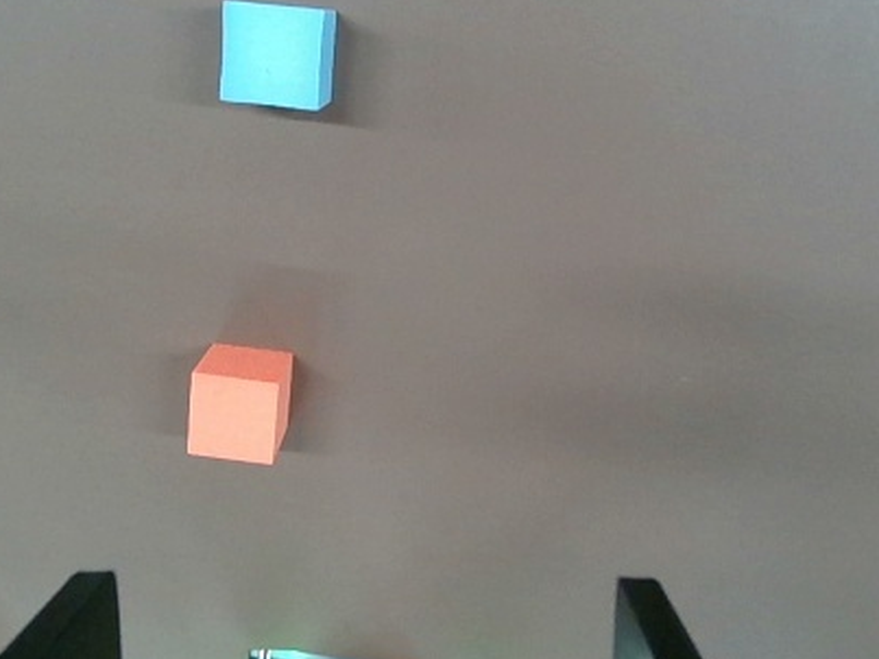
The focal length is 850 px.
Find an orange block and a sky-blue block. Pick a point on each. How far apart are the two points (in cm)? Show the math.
Orange block: at (238, 396), depth: about 57.5 cm
Sky-blue block: at (278, 46), depth: about 50.6 cm
Difference in the image plane: about 22.1 cm
Depth difference = 57.5 - 50.6 = 6.9 cm
Straight-line distance = sqrt(difference in the image plane^2 + depth difference^2) = sqrt(22.1^2 + 6.9^2) = 23.2 cm
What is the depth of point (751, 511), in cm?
66.7
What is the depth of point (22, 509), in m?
0.669
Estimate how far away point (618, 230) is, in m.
0.600
